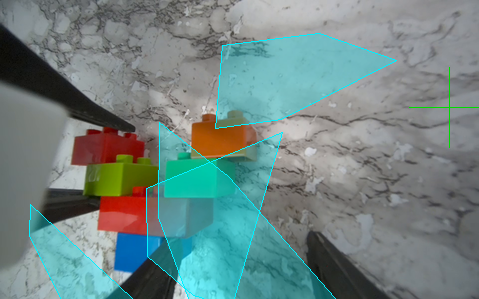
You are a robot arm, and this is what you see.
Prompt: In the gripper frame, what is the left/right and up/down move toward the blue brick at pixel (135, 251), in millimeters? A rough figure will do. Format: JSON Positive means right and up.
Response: {"right_mm": -62, "up_mm": -5}

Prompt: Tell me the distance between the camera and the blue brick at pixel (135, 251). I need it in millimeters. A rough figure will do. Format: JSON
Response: {"answer_mm": 96}

